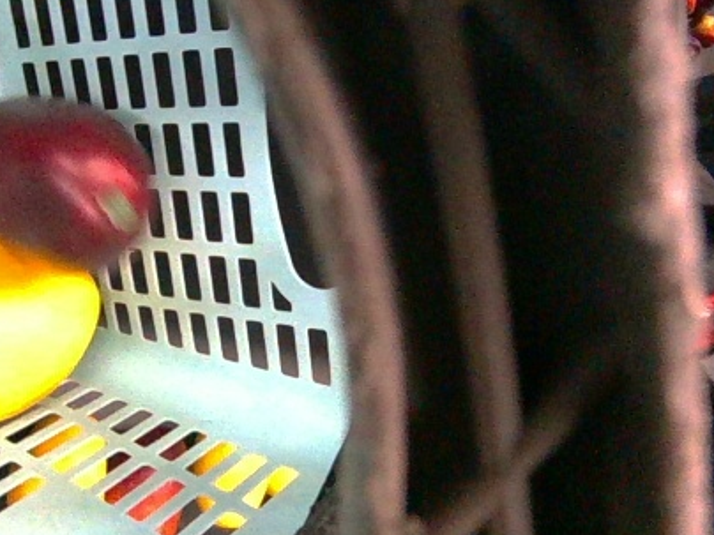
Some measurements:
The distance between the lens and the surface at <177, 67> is 0.263 m.
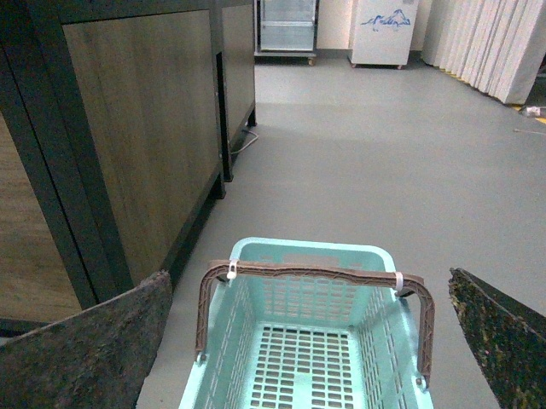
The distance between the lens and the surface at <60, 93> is 0.362 m.
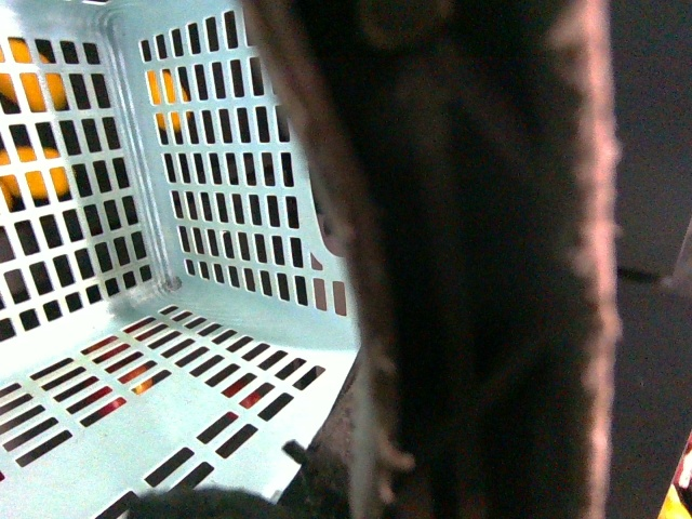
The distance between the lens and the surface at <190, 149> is 0.305 m.
